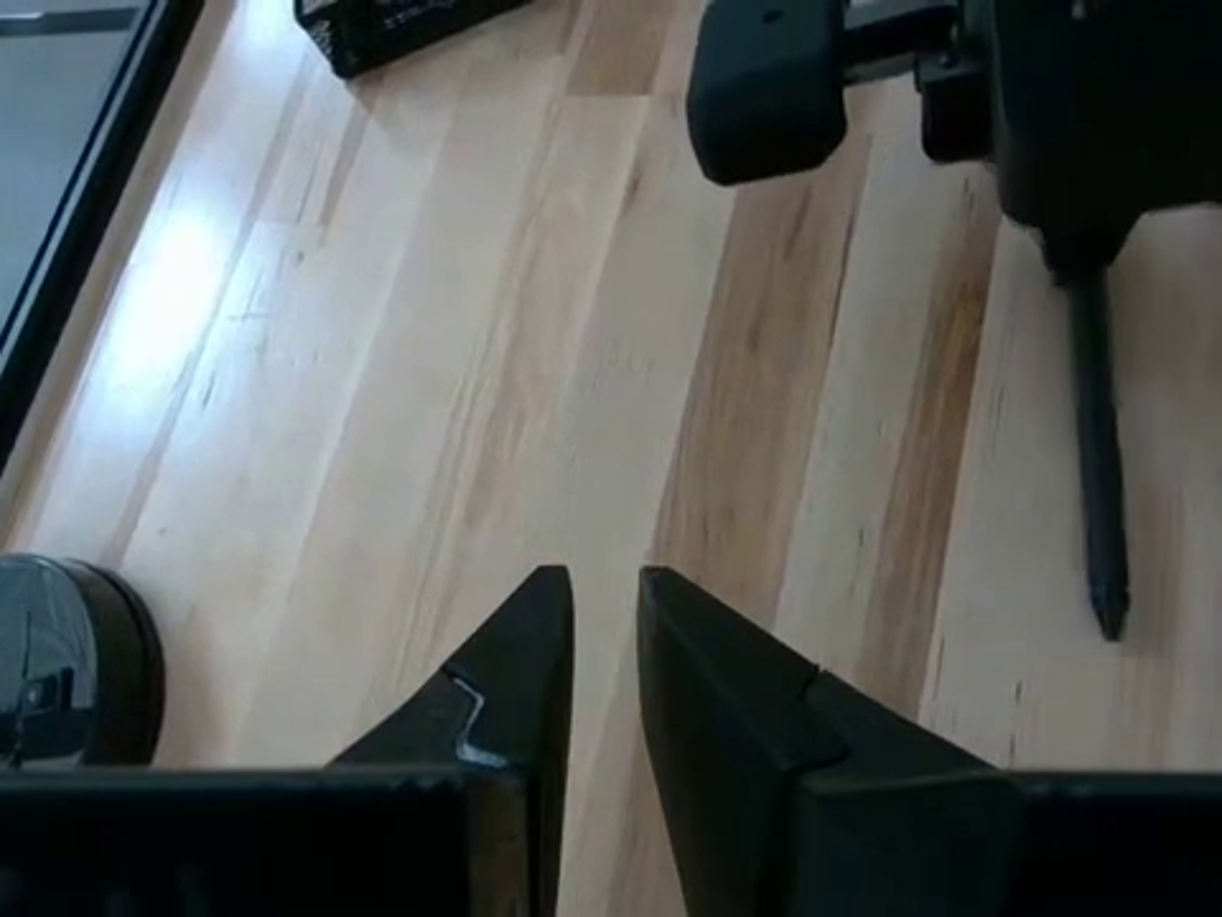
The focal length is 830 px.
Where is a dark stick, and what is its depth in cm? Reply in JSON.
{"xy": [1088, 289], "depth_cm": 23.4}
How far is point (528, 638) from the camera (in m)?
0.082
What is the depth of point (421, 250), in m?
0.346
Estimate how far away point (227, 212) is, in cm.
39.3
